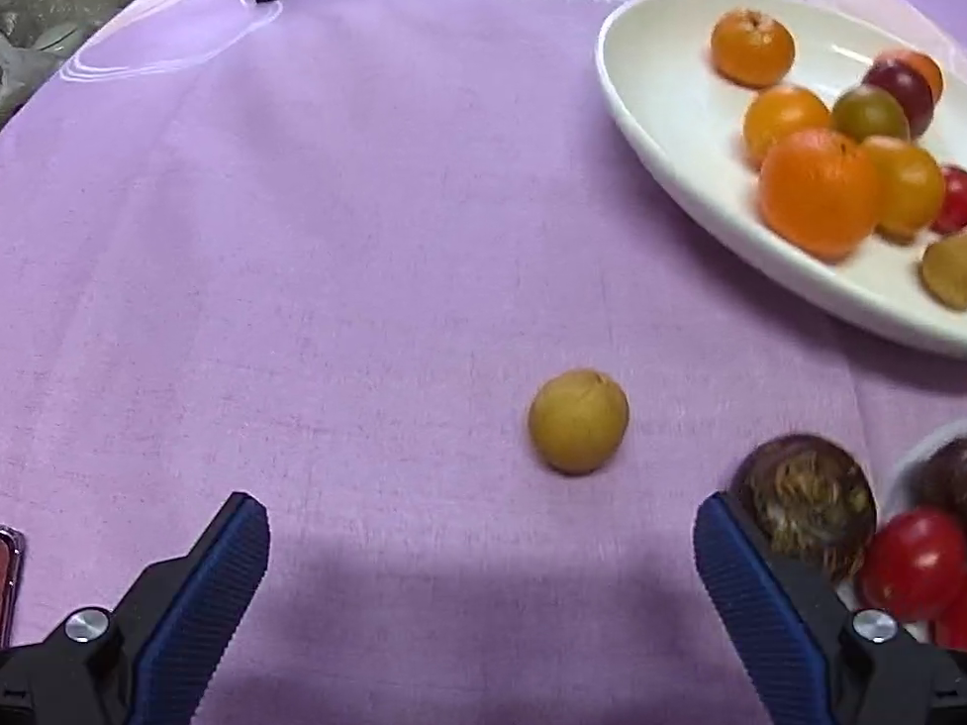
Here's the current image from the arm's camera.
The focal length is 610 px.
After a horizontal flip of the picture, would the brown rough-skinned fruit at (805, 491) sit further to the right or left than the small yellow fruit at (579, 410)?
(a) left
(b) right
(a)
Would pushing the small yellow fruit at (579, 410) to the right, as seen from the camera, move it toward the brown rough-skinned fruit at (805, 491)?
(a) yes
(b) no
(a)
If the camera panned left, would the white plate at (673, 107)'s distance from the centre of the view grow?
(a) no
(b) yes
(b)
